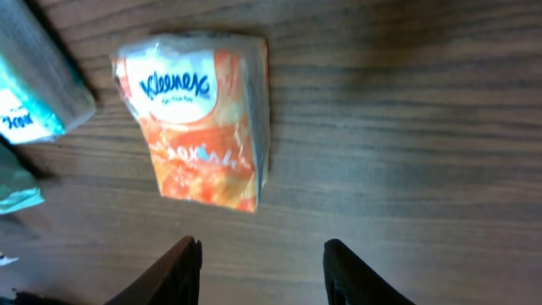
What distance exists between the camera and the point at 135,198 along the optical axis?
195 mm

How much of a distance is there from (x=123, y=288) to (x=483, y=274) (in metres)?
0.35

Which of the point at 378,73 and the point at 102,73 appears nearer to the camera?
the point at 378,73

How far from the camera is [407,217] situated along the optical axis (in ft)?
0.46

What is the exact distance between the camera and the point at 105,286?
0.34 m

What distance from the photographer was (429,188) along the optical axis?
127 mm

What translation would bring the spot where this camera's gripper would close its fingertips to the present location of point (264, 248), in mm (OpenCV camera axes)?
(-3, 34, 99)

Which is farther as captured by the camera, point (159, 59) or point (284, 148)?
point (284, 148)

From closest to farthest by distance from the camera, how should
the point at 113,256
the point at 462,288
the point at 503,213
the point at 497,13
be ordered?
the point at 497,13 → the point at 503,213 → the point at 462,288 → the point at 113,256

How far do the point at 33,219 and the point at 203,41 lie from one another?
28.7 cm

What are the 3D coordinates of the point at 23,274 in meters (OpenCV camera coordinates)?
(-0.354, 0.177, 0.393)

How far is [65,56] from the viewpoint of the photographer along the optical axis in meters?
0.13

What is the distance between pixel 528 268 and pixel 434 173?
83 mm

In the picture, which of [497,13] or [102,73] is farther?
[102,73]

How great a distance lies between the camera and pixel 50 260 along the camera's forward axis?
1.078 ft

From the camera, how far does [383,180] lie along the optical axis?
0.429 feet

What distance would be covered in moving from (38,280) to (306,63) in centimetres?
50.7

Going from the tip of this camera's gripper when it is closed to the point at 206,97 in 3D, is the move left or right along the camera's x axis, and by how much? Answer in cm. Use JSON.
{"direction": "left", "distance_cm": 2.1}

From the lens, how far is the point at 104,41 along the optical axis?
12.1 centimetres

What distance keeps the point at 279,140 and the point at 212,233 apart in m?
0.10

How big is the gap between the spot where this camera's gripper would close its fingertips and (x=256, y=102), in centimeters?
5.3

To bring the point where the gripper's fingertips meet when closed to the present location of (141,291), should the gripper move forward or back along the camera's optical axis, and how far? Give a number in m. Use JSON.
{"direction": "back", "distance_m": 0.036}

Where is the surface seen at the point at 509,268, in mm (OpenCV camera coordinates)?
(129, 63, 146)

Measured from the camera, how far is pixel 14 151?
0.638 feet

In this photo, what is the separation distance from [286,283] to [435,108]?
173 mm

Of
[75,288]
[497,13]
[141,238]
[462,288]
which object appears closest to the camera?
[497,13]

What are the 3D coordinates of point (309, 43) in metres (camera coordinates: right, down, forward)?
(0.015, -0.040, 0.101)
